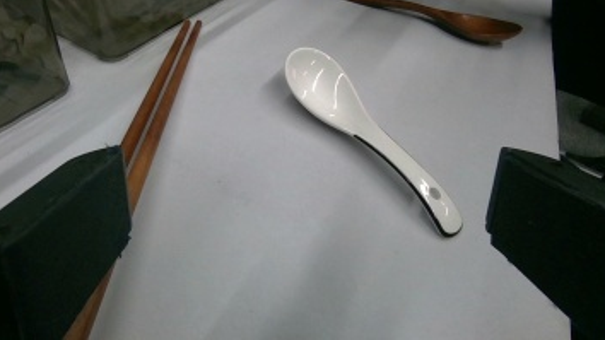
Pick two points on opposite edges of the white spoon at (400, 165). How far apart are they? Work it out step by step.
Physical size ≈ 13.2 cm
Edge pixels: (290, 54), (460, 225)
Size in the image = √((460 − 290)² + (225 − 54)²) = 241 px
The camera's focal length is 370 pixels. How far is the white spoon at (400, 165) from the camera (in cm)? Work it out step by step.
Depth = focal length × physical size ÷ size in the image = 370 × 13.2 ÷ 241 = 20.3 cm
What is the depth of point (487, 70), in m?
0.295
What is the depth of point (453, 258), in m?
0.172
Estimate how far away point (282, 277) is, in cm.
15.3
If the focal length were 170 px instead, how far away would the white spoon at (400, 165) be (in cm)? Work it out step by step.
Depth = focal length × physical size ÷ size in the image = 170 × 13.2 ÷ 241 = 9.3 cm
